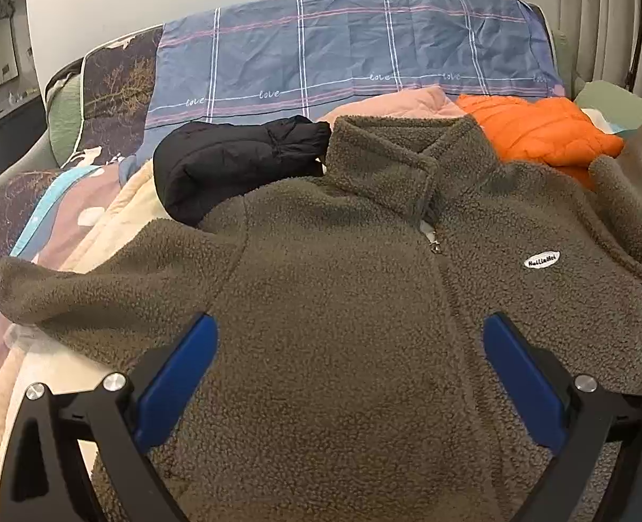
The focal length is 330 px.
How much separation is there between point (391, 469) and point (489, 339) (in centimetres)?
13.2

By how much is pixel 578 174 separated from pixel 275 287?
413 millimetres

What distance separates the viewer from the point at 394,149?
14.40 inches

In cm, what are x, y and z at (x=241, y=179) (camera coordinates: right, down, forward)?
(-10.0, -9.9, 39.4)

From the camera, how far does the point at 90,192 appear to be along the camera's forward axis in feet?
2.139

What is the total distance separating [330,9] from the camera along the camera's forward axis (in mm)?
897

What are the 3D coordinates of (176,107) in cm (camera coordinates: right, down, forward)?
(-50.9, -50.6, 95.8)

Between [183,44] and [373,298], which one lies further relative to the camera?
[183,44]

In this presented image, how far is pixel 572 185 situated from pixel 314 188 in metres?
0.335

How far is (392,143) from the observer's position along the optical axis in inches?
14.48

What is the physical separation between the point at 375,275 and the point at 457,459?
18.5 cm

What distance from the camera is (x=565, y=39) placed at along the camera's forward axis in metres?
0.881

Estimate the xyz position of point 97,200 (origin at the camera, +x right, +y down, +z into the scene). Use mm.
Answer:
(-540, -126, 646)

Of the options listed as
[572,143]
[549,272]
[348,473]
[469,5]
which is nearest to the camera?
[348,473]

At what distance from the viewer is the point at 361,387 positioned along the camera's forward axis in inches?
9.11

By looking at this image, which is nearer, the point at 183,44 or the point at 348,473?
the point at 348,473

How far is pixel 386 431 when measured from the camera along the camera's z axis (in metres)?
0.203

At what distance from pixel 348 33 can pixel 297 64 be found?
211mm

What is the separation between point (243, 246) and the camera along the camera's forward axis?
34.7 cm

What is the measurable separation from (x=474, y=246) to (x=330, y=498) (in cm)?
27.7

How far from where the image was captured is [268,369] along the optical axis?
0.819 feet

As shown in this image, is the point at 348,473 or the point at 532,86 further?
the point at 532,86

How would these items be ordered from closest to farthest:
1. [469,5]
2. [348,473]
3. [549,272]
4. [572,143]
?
[348,473]
[549,272]
[572,143]
[469,5]
